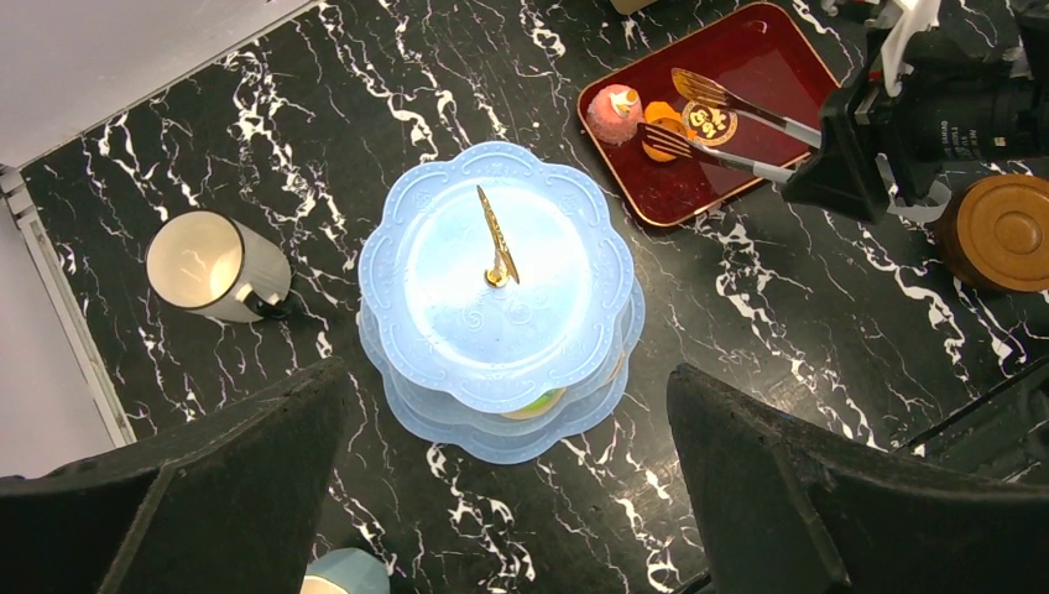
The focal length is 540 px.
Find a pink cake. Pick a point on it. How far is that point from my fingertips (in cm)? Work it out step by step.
Where the fingertips would meet: pixel (506, 366), depth ≈ 14.9 cm
Pink cake: pixel (614, 111), depth ≈ 51.6 cm
Ahead = object depth − fingertip depth = 51.6 − 14.9 = 36.7 cm
Right of the fingertips ≈ 9.9 cm
Down from the fingertips ≈ -20.1 cm
Distance = √(ahead² + right² + down²) = √(36.7² + 9.9² + (-20.1)²) = 43.0 cm
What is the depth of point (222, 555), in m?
0.085
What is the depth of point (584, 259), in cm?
31.4
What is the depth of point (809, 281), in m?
0.510
